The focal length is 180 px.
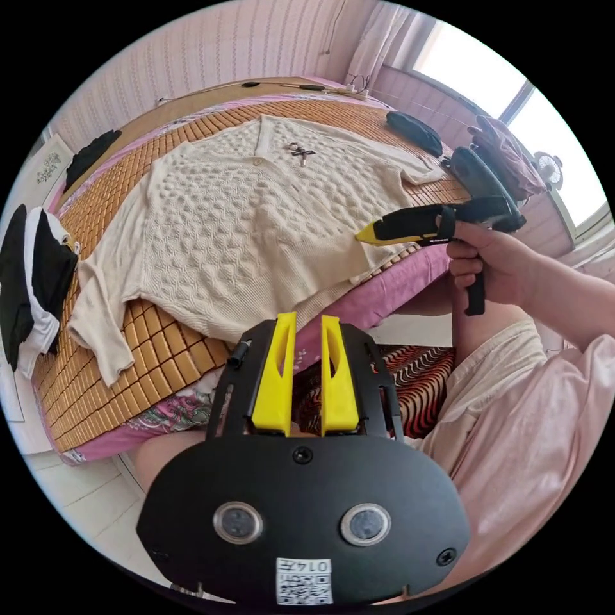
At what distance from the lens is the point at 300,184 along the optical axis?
0.958ft

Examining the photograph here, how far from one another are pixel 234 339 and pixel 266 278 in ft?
0.305

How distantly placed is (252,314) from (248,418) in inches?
7.21

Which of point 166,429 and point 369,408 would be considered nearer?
point 369,408

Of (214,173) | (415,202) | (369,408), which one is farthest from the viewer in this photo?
(415,202)

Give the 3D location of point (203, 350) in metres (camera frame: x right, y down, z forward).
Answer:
(-0.146, 0.049, 0.216)

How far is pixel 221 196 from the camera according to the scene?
261 millimetres

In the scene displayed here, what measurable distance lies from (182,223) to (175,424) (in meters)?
0.332

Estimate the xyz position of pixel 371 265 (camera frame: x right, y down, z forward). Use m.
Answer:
(0.098, -0.078, 0.277)

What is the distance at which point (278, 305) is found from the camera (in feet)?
0.789

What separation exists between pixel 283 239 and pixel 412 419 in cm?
34.4

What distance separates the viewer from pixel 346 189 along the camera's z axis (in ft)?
0.999

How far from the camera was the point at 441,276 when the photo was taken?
40.6cm

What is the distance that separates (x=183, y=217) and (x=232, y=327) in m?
0.222

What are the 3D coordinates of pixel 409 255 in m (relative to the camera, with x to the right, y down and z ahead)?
(0.191, -0.113, 0.308)

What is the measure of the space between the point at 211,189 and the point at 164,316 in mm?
246

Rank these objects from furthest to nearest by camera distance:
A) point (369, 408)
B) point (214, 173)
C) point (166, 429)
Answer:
point (214, 173), point (166, 429), point (369, 408)

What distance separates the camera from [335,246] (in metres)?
0.268

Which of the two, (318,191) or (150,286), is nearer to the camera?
(150,286)

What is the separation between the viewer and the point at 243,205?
0.262 m

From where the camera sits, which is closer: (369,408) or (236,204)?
(369,408)

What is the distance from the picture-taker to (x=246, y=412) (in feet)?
0.202

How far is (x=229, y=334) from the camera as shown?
0.714 ft
